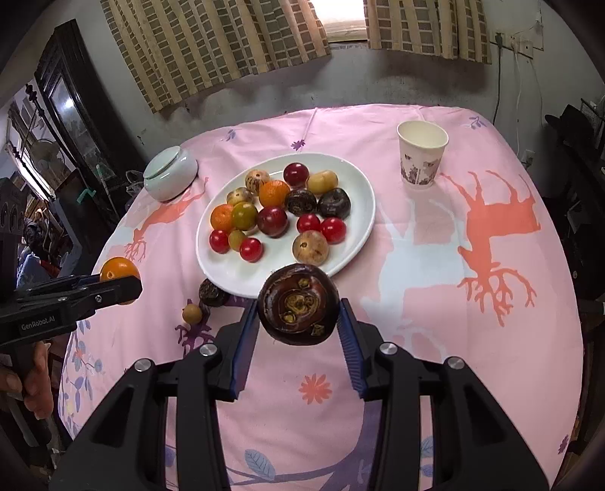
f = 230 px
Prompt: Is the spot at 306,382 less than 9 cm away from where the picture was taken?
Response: No.

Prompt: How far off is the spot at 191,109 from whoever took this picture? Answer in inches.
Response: ~38.3 in.

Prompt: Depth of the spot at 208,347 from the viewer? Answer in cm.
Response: ~7.9 cm.

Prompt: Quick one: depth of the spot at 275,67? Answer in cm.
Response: ~66.8 cm.

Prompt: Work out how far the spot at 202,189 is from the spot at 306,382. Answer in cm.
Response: ~41.8 cm.

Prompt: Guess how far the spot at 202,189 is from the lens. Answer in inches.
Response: ~17.9 in.

